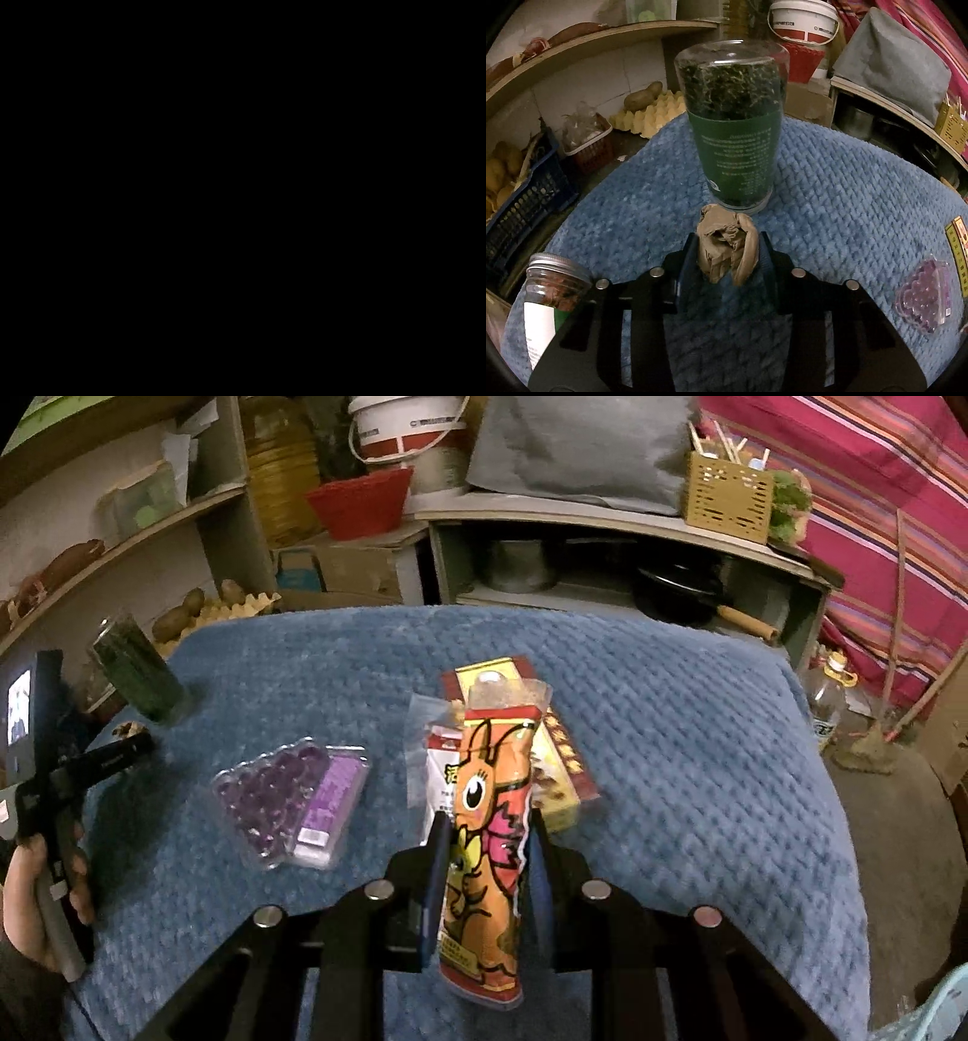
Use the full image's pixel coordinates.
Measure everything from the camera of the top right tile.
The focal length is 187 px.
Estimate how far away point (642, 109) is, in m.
0.507
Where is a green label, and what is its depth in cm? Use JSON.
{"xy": [734, 132], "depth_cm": 8.9}
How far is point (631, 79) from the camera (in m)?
0.504
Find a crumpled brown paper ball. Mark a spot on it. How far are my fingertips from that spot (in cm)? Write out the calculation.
Where the fingertips would meet: pixel (727, 240), depth ≈ 13.1 cm
Crumpled brown paper ball: pixel (726, 246), depth ≈ 11.2 cm
Forward = object depth - fingertip depth = 11.2 - 13.1 = -1.9 cm
Right of the fingertips ≈ 0.0 cm
Down from the fingertips ≈ -0.1 cm
Distance = sqrt(forward^2 + right^2 + down^2) = sqrt((-1.9)^2 + 0.0^2 + (-0.1)^2) = 1.9 cm
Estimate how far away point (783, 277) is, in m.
0.072
